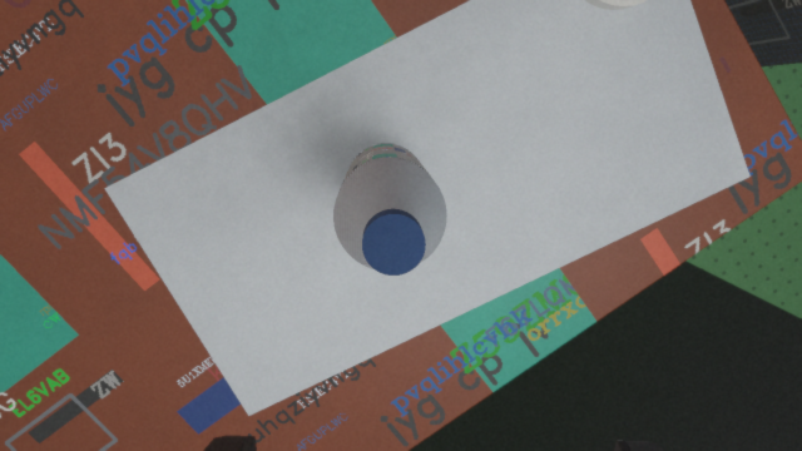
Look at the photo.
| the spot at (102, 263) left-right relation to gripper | left |
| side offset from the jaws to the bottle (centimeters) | 1.3 to the left |
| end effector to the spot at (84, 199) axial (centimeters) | 32.3 |
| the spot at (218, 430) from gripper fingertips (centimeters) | 43.8 |
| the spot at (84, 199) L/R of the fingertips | left |
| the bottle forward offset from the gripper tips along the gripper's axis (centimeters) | 13.2 |
